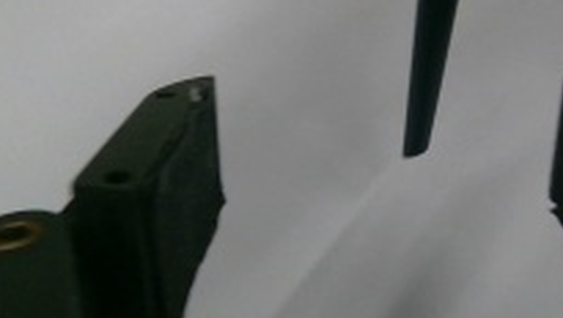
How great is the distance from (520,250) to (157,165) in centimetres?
9.8

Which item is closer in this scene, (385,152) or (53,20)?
(385,152)

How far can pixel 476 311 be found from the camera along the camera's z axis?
0.133 metres

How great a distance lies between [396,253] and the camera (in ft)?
0.461

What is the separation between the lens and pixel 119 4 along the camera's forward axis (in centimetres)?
18.2

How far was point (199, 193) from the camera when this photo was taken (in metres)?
0.091

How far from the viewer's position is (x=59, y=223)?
7.4 cm

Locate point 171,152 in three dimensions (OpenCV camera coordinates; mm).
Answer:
(-14, -1, 81)

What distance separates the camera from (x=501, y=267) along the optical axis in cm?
13.8

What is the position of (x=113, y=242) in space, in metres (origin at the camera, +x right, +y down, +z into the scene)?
(-0.020, 0.010, 0.074)

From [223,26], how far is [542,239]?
10.6cm

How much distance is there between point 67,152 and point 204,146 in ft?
0.251

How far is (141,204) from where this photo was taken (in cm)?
7.2

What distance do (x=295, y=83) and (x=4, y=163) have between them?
0.076m

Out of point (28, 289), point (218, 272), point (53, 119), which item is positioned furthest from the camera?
point (53, 119)

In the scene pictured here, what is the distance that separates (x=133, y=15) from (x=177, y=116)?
102mm

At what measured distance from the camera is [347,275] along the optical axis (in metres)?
0.139

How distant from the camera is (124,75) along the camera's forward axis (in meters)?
0.169

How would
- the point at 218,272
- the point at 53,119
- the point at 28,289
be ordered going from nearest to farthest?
the point at 28,289 → the point at 218,272 → the point at 53,119

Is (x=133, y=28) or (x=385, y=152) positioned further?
(x=133, y=28)

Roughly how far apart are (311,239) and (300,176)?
17mm

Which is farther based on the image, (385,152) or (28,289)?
(385,152)

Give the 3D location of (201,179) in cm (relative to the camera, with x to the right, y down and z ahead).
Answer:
(-1.2, 0.3, 9.2)
